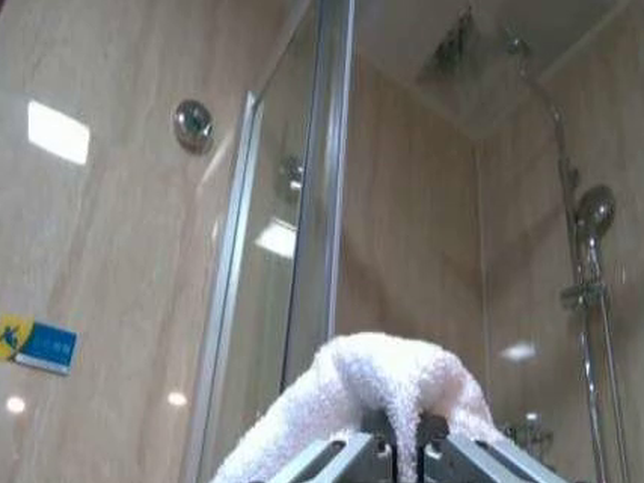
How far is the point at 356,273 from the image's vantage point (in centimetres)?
128.8

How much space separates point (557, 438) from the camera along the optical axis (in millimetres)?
1144

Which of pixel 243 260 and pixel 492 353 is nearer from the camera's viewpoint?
pixel 243 260

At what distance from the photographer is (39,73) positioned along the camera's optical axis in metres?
1.060

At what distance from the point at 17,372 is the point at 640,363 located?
121.3 centimetres

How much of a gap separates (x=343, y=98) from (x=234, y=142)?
0.490m

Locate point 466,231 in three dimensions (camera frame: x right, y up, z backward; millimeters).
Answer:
(462, 26, -1539)

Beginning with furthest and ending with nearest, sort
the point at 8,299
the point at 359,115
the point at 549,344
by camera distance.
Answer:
the point at 359,115 > the point at 549,344 > the point at 8,299

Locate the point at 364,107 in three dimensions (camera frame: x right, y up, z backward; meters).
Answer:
(0.128, 0.305, -1.498)

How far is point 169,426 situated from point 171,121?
51.2cm

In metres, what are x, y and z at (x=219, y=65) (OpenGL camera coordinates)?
(-0.255, 0.331, -1.280)

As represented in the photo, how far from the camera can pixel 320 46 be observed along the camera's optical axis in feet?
2.926

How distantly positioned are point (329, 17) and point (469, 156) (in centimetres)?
90.0

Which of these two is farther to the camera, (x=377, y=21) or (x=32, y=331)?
(x=377, y=21)

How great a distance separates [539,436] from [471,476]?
1181 mm

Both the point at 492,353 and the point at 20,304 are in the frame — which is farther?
the point at 492,353

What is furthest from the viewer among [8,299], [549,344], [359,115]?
[359,115]

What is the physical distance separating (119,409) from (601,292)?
1058mm

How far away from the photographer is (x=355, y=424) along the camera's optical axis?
20.9cm

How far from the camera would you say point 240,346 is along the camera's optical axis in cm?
98.5

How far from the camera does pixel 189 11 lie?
4.223 ft

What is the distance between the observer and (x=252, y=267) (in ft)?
3.384

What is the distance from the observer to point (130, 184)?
1078 millimetres
